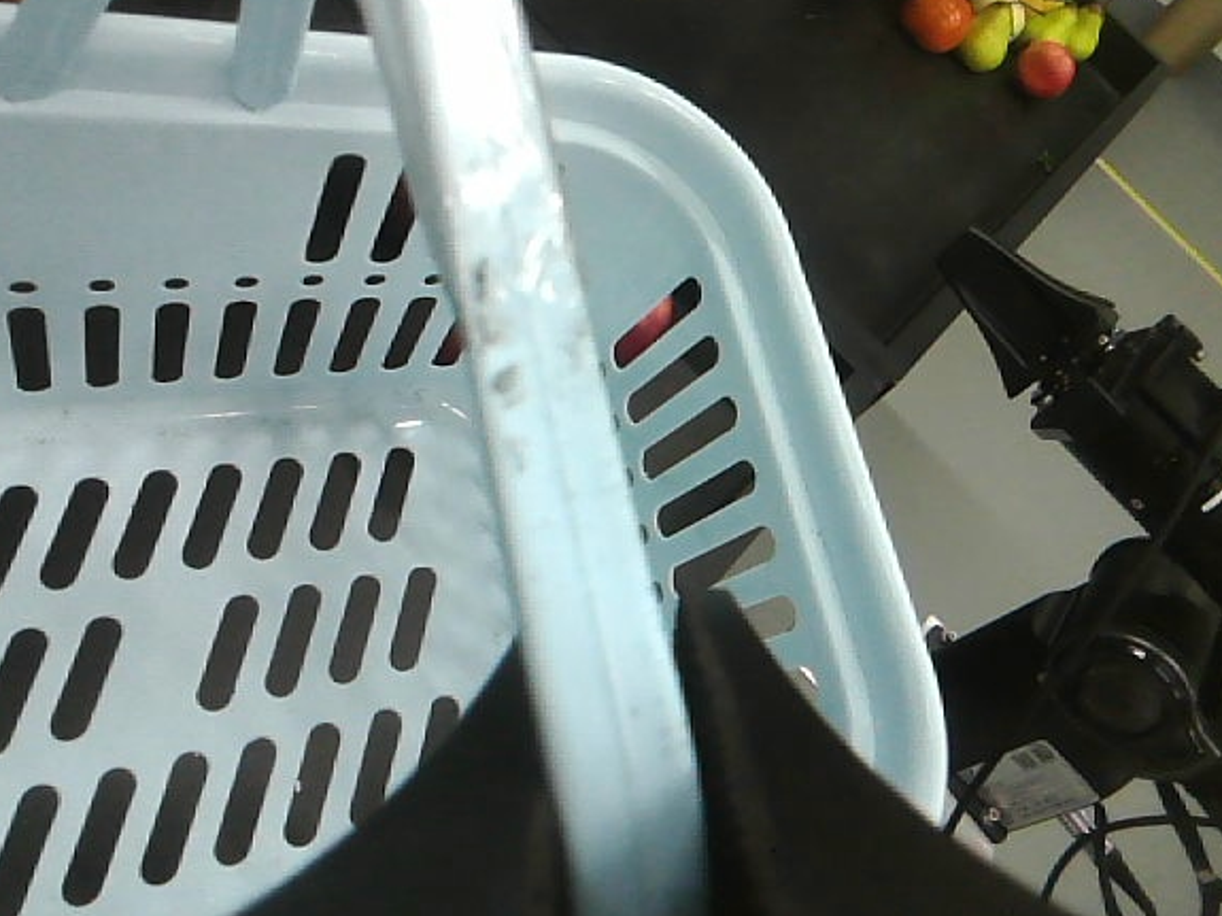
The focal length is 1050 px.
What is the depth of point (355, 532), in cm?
31.8
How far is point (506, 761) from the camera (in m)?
0.077
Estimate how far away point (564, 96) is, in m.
0.235
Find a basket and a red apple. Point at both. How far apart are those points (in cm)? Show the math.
Basket: pixel (247, 598), depth ≈ 30.2 cm
Red apple: pixel (1046, 66), depth ≈ 136.9 cm
Gap across the image ≈ 81.9 cm
Depth gap = 136.9 - 30.2 = 106.7 cm
Total distance = √(gap across the image² + depth gap²) = √(81.9² + 106.7²) = 134.5 cm
